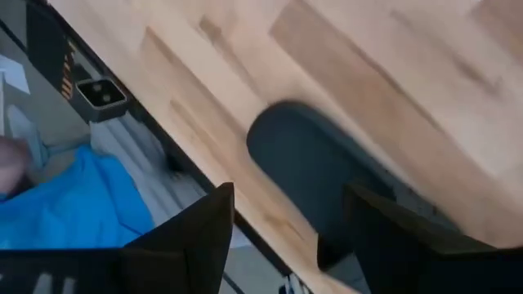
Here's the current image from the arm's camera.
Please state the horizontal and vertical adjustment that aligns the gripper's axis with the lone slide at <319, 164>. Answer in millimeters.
38 mm to the right, then 48 mm down.
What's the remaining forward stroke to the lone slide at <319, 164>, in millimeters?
Approx. 133 mm.
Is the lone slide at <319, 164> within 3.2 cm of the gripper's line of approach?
no
